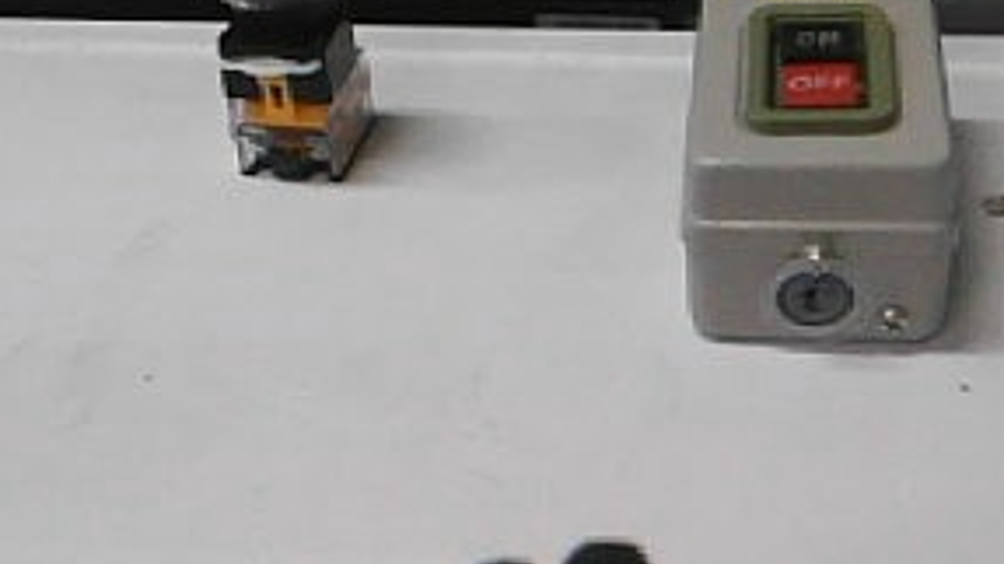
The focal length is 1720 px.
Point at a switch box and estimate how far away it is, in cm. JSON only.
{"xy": [820, 152], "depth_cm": 36.3}
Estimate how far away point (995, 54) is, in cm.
49.5
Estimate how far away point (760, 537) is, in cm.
34.0
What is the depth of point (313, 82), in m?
0.44
